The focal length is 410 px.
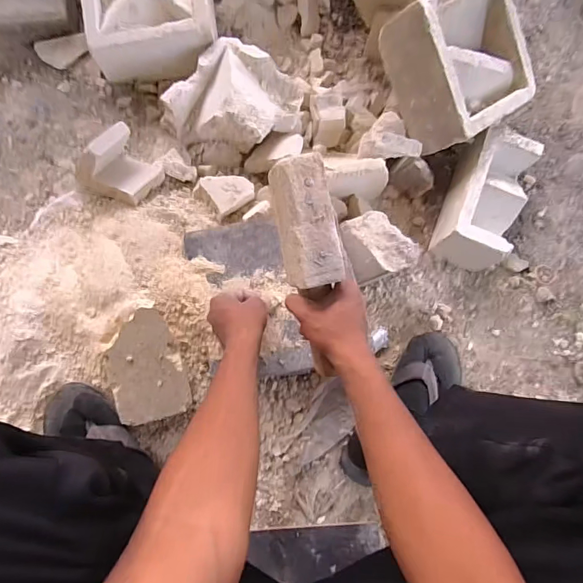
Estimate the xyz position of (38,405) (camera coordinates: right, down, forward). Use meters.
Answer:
(-0.354, 0.160, 0.552)

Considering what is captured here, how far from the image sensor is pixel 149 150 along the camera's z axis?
2.419 feet

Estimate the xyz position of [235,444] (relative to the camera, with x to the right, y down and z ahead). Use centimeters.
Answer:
(-4.9, 13.3, 34.3)

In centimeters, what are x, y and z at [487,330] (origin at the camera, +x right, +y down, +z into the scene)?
(33.6, 7.1, 72.6)

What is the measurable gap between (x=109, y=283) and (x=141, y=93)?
392mm

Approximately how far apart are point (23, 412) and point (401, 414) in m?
0.510

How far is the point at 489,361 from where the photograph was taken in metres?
0.708

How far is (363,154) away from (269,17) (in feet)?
1.182

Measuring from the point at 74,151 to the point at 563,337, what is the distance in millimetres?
900

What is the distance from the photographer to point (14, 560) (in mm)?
197

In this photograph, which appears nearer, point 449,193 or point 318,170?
point 318,170

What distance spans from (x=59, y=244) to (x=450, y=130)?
0.624 metres

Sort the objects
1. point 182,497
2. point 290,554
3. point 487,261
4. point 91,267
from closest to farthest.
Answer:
1. point 182,497
2. point 290,554
3. point 91,267
4. point 487,261

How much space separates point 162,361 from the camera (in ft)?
1.821

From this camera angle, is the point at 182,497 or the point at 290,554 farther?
the point at 290,554

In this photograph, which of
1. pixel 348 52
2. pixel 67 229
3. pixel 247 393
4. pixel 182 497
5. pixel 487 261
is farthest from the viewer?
pixel 348 52

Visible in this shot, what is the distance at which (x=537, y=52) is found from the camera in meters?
0.868

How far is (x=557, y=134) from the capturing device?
32.20 inches

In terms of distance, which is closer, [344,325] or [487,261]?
[344,325]

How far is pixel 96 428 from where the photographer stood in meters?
0.527

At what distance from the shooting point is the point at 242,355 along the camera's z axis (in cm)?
45.5

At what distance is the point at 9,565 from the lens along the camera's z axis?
19.5 centimetres

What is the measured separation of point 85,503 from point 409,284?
619 mm
